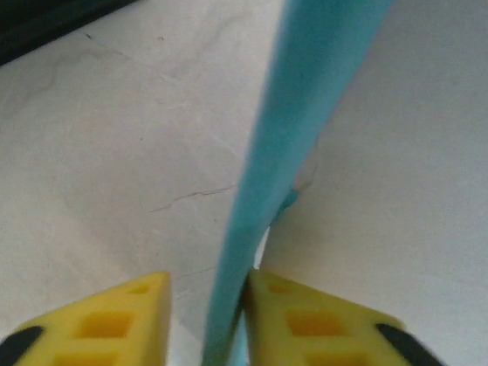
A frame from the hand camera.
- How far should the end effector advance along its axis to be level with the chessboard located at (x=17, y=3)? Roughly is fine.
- 3 cm
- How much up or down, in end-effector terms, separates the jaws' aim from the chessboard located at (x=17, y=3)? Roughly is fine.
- 7 cm up
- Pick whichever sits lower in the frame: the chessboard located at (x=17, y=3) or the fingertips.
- the fingertips
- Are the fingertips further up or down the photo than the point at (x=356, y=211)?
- down
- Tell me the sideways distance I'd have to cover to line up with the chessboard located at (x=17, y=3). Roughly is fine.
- 5 cm to the left
